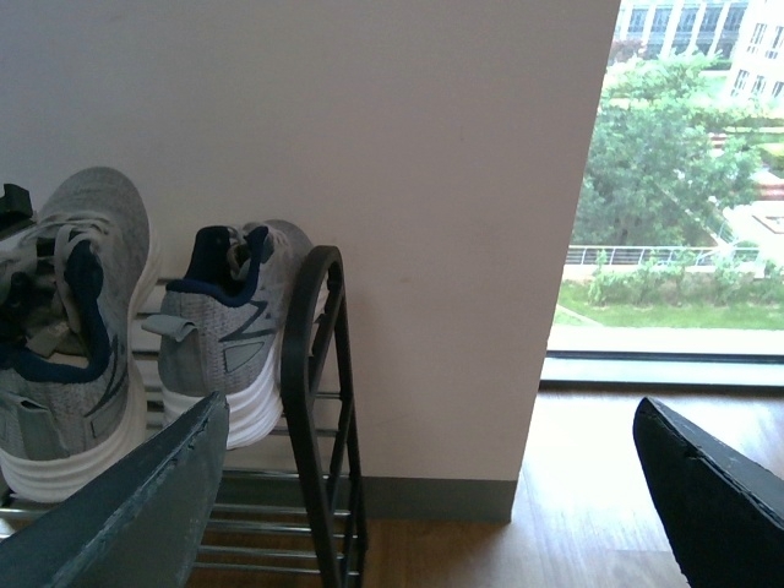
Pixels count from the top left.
**Question:** Horizontal alignment with the sneaker @ (77, 276) requires moving which way, left or right?
**Answer:** Left, that's it.

**Question:** Where is the rack @ (320, 502) left-right relative to the gripper fingers, and how far? Use inches.
**Answer:** Roughly 2.3 inches to the left.

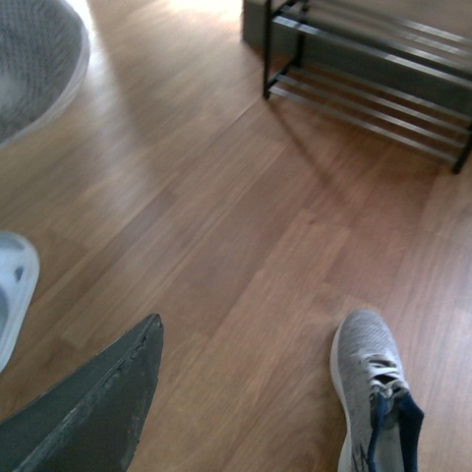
**Question:** Horizontal alignment with the sneaker @ (384, 418) requires moving which way, left or right?
**Answer:** Right, that's it.

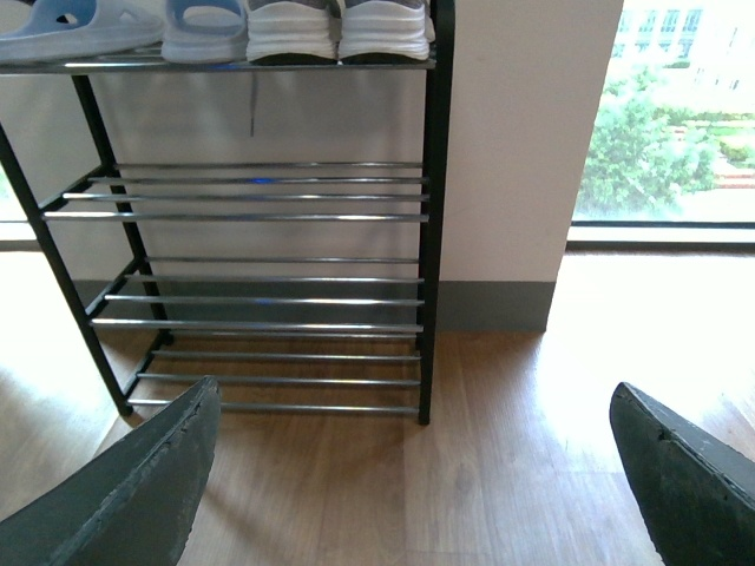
**Question:** Horizontal alignment with the sneaker @ (289, 30) requires moving which way, left or right?
**Answer:** Left, that's it.

